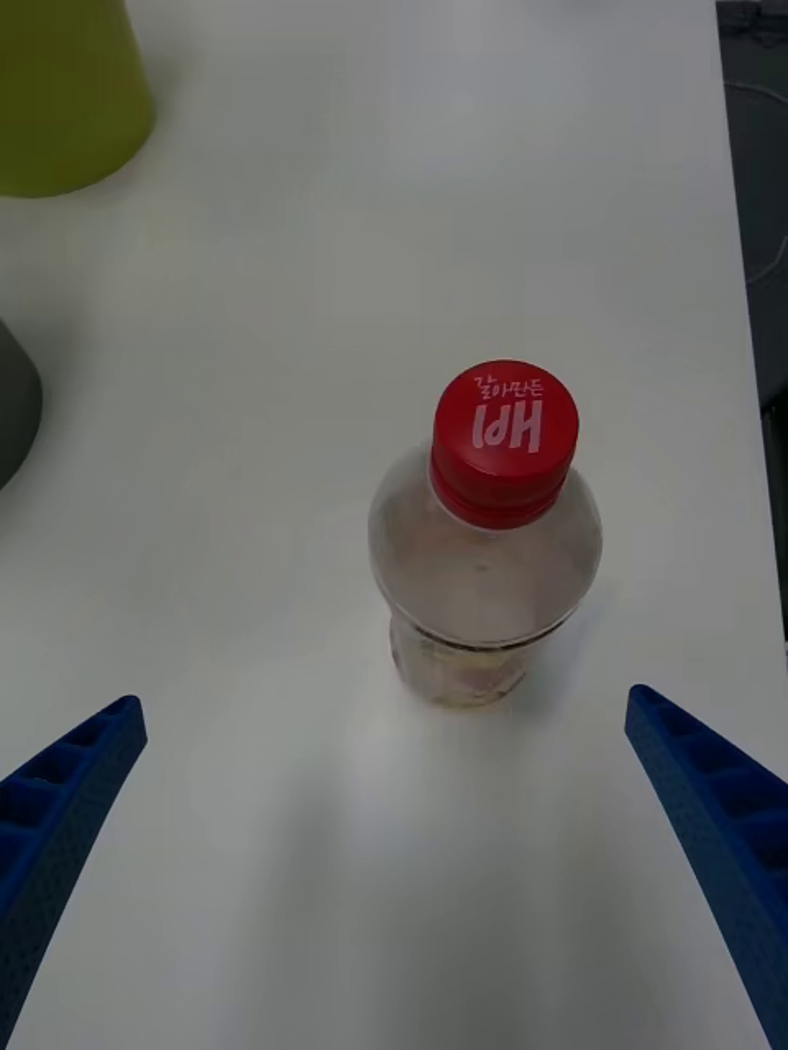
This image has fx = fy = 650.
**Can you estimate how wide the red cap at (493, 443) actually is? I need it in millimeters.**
I'd say 28 millimeters.

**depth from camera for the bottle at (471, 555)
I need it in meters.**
Around 0.165 meters.

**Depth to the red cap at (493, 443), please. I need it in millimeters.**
Maybe 132 millimeters.

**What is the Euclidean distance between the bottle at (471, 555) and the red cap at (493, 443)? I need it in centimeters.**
It's about 4.0 centimeters.

